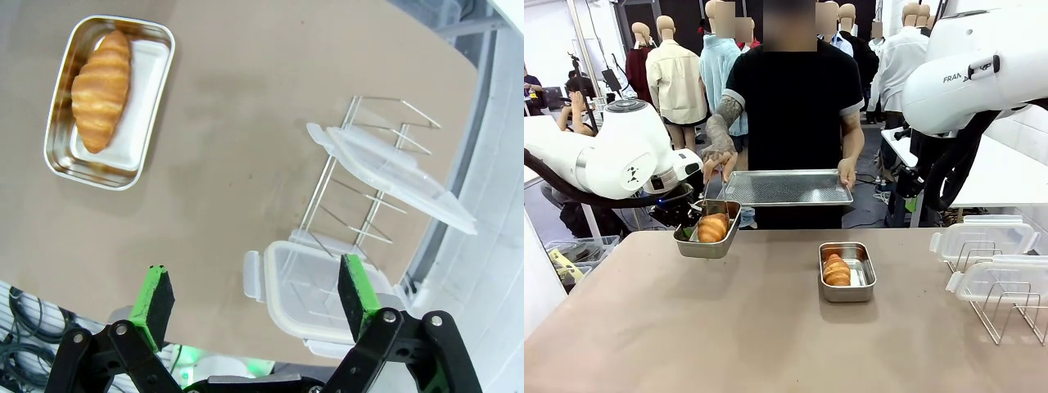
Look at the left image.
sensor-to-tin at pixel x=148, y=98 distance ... 32.4 cm.
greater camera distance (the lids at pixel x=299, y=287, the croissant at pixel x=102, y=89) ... The lids.
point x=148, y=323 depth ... 9.4 cm.
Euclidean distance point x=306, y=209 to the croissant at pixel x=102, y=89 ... 28.8 cm.
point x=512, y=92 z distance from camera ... 112.3 cm.
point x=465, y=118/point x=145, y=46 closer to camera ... Point x=145, y=46.
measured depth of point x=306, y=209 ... 39.1 cm.
